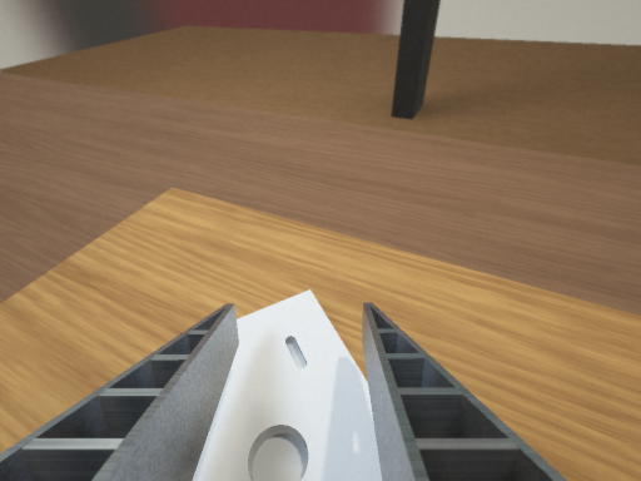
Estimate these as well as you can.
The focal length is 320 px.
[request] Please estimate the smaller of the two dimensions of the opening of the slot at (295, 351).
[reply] Around 0.4 centimetres
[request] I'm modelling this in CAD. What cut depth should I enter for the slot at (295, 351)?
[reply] Around 0.5 centimetres
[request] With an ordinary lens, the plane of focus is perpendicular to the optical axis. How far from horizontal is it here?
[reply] Around 49°
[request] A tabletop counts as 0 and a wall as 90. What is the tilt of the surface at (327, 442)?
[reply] Around 0°
